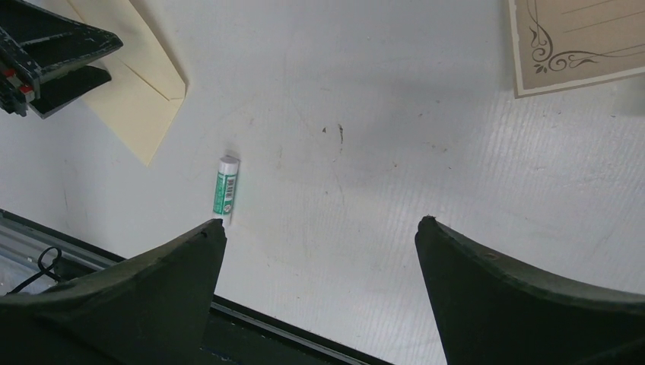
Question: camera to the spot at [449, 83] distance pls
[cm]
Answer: Maybe 25.6cm.

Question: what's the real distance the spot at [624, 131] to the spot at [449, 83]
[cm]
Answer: approx 12.2cm

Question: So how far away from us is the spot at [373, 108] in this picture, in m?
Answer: Somewhere near 0.282m.

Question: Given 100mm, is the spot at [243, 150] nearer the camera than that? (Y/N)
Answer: N

